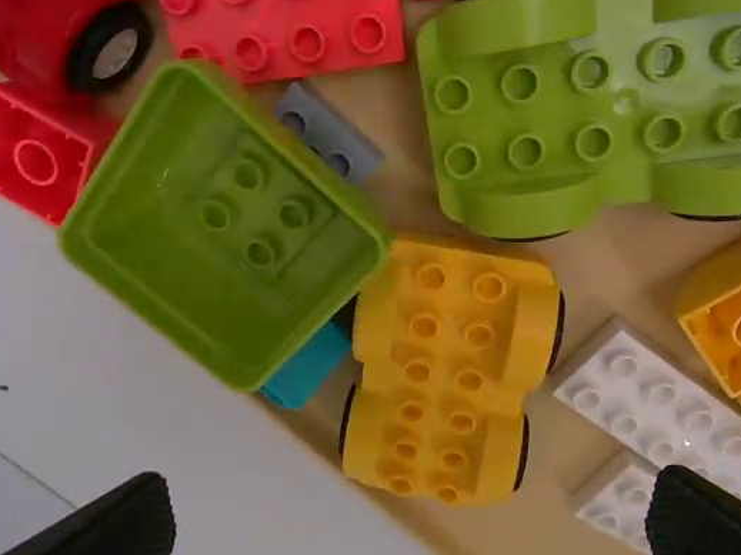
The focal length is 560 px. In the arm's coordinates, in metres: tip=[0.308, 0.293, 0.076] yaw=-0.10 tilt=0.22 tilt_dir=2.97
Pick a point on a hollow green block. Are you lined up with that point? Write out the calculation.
Hollow green block: pixel (213, 223)
Going straight down, the gripper lands at: (468, 304)
Error right in the image ≈ -0.070 m
Error up in the image ≈ 0.025 m
Image right, in the arm's axes = (cos(yaw), sin(yaw)) = (cos(-0.10), sin(-0.10)) = (0.995, -0.100)
Image up, in the arm's axes = (-sin(yaw), cos(yaw)) = (0.100, 0.995)
Move = error right · image right + error up · image up = -0.070 · (0.995, -0.100) + 0.025 · (0.100, 0.995) = (-0.067, 0.032) m
New position = tip + move = (0.308, 0.293) + (-0.067, 0.032) = (0.241, 0.325) m
Distance to move = √((-0.067)² + 0.032²) = 0.074 m
Lined up (within 0.02 m)? 0.074 ≥ 0.02, so no
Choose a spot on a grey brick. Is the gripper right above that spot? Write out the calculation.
Grey brick: pixel (329, 130)
Going straight down, the gripper lands at: (468, 304)
Error right in the image ≈ -0.043 m
Error up in the image ≈ 0.047 m
Image right, in the arm's axes = (cos(yaw), sin(yaw)) = (cos(-0.10), sin(-0.10)) = (0.995, -0.100)
Image up, in the arm's axes = (-sin(yaw), cos(yaw)) = (0.100, 0.995)
Move = error right · image right + error up · image up = -0.043 · (0.995, -0.100) + 0.047 · (0.100, 0.995) = (-0.038, 0.051) m
New position = tip + move = (0.308, 0.293) + (-0.038, 0.051) = (0.270, 0.344) m
Distance to move = √((-0.038)² + 0.051²) = 0.064 m
Lined up (within 0.02 m)? 0.064 ≥ 0.02, so no
